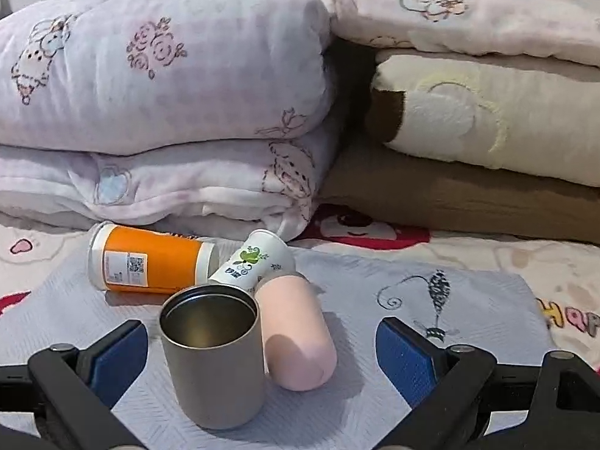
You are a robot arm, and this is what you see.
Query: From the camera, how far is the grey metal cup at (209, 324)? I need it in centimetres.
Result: 35.0 cm
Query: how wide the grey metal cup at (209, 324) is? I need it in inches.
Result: 2.8 in
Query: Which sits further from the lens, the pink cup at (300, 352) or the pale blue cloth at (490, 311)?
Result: The pale blue cloth
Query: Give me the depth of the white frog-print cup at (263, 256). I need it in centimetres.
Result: 47.3 cm
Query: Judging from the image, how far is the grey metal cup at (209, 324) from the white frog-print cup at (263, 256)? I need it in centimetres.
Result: 13.8 cm
